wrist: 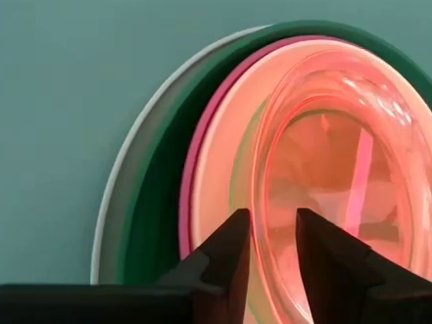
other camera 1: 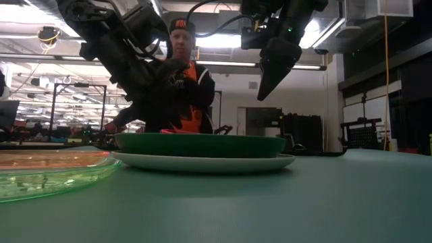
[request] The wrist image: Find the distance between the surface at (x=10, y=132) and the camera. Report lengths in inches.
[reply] 4.8in
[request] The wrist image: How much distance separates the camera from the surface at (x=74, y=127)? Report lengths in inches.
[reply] 5.2in
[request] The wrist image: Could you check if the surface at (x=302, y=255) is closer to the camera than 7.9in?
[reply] Yes
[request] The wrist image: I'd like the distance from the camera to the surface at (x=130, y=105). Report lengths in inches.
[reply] 5.7in
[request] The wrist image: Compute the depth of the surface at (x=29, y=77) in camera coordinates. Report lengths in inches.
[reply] 5.1in
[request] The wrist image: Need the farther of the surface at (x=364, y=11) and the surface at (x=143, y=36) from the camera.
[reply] The surface at (x=364, y=11)
